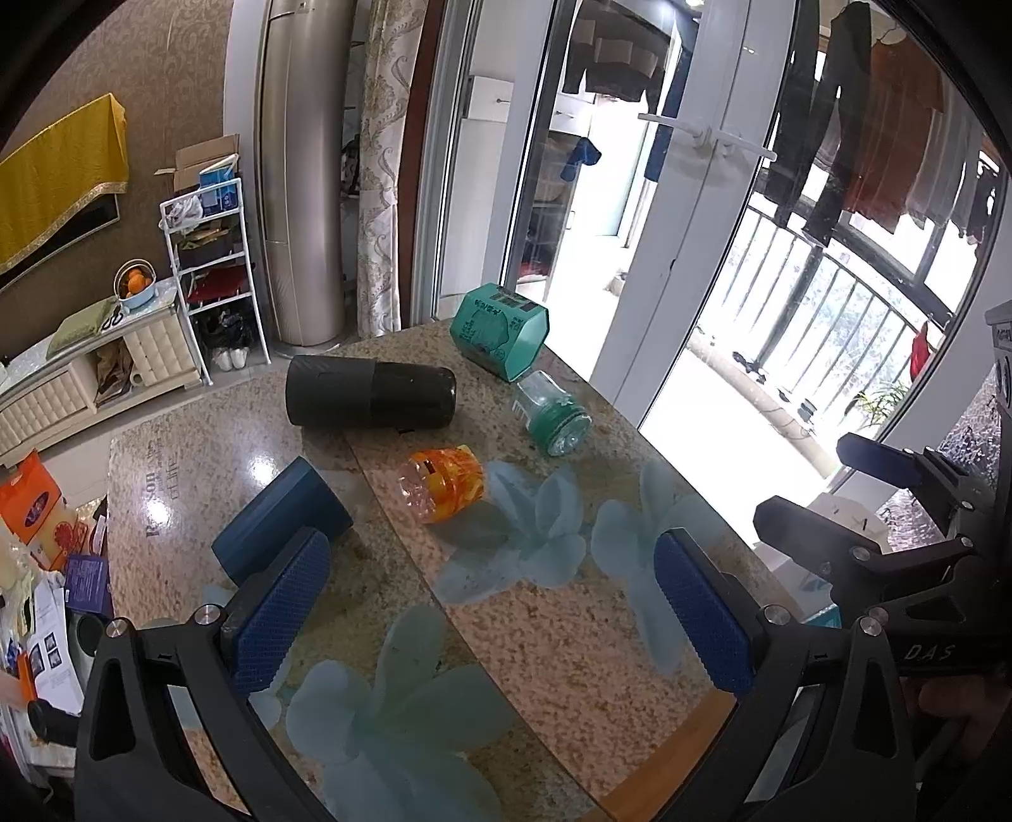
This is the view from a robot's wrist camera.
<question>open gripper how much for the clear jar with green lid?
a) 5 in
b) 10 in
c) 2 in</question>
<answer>c) 2 in</answer>
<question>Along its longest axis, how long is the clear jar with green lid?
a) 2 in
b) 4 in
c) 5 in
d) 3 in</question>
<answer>b) 4 in</answer>
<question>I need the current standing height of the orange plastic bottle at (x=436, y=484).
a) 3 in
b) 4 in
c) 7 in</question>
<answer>a) 3 in</answer>
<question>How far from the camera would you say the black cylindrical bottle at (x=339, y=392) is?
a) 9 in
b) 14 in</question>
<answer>b) 14 in</answer>
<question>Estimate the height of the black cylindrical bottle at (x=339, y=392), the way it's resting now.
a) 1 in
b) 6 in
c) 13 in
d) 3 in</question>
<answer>d) 3 in</answer>
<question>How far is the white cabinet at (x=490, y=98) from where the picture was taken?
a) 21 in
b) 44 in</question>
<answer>b) 44 in</answer>
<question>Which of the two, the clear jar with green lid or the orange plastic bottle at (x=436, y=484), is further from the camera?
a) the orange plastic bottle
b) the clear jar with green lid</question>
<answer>b) the clear jar with green lid</answer>
